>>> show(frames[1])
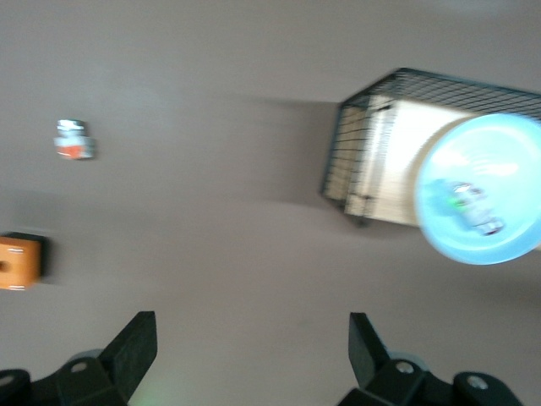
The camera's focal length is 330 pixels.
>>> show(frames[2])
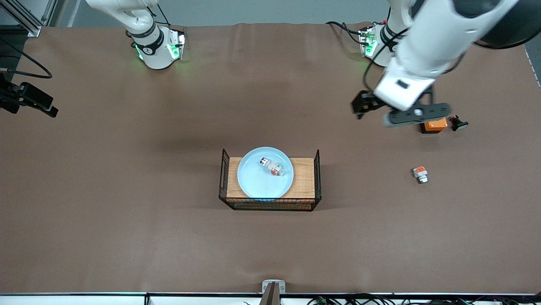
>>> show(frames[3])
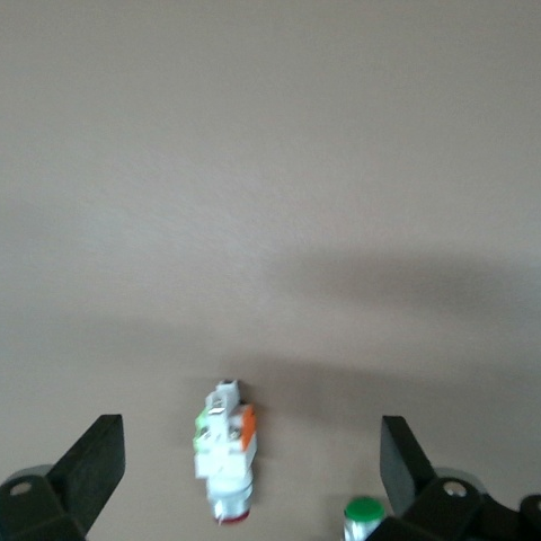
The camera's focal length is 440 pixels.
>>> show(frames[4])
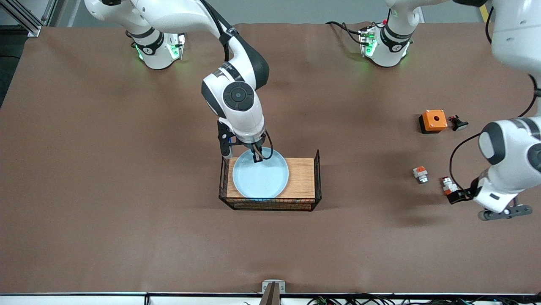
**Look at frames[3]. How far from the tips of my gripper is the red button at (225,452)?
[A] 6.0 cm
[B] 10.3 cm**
[B] 10.3 cm

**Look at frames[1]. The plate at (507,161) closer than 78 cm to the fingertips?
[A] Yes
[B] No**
[A] Yes

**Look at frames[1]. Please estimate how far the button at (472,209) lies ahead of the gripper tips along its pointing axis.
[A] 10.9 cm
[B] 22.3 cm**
[B] 22.3 cm

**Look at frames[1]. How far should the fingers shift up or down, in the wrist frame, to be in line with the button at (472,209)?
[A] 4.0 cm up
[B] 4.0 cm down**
[A] 4.0 cm up

